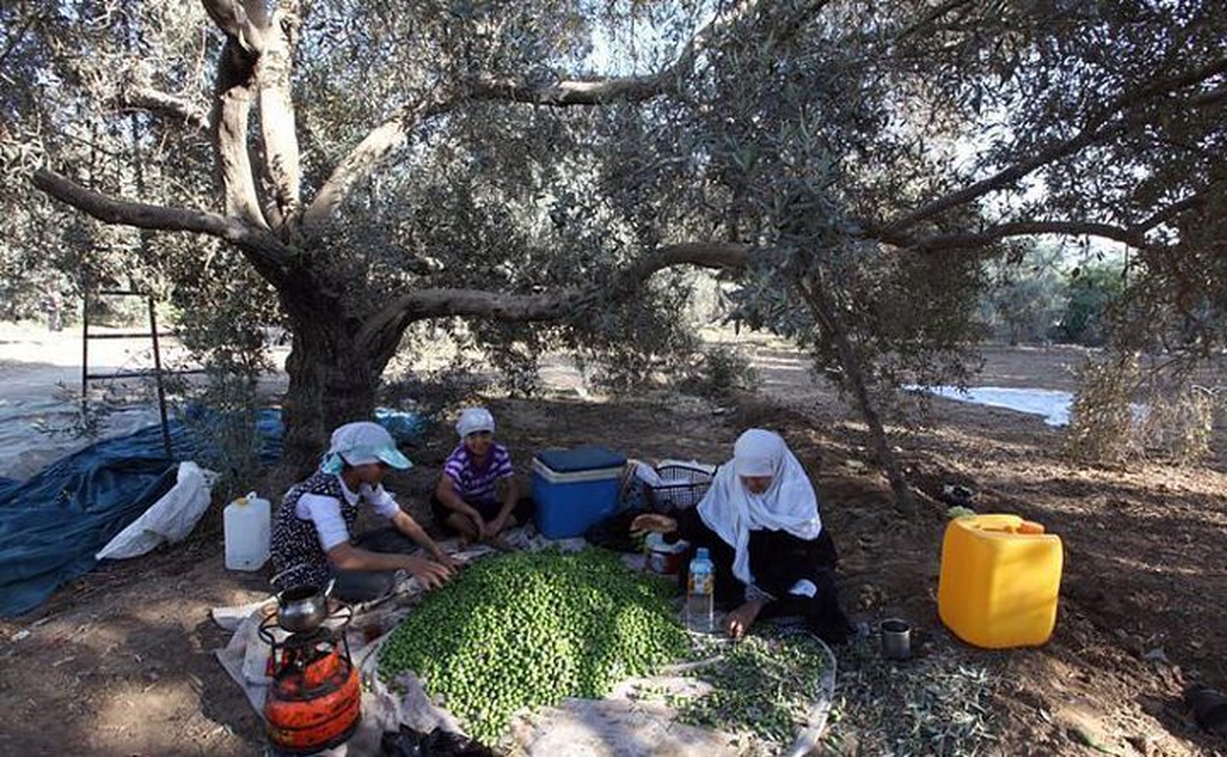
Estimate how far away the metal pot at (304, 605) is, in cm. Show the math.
Edge pixels: (276, 607), (330, 607)
True span ≈ 18.8 cm
Span in the image = 330 − 276 = 54 px
Focal length ≈ 730 px
Distance from the camera = focal length × true span ÷ span in the image = 730 × 18.8 ÷ 54 = 254.1 cm
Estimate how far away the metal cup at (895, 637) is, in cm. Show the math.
Edge pixels: (896, 618), (896, 660)
True span ≈ 18.1 cm
Span in the image = 660 − 618 = 42 px
Distance from the camera = focal length × true span ÷ span in the image = 730 × 18.1 ÷ 42 = 314.6 cm
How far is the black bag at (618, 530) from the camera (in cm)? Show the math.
Edge pixels: (585, 537), (642, 537)
True span ≈ 34.0 cm
Span in the image = 642 − 585 = 57 px
Distance from the camera = focal length × true span ÷ span in the image = 730 × 34.0 ÷ 57 = 435.4 cm
